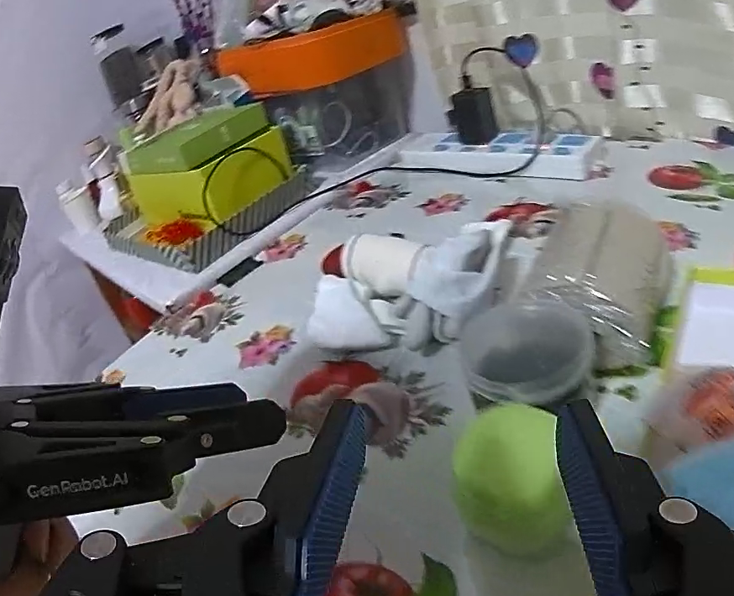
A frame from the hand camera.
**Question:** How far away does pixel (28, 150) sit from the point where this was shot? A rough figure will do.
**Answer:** 96 cm

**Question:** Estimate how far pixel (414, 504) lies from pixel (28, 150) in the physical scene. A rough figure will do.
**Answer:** 115 cm

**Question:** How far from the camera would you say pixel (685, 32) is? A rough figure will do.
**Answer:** 43 cm

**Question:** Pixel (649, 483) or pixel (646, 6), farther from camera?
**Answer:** pixel (646, 6)

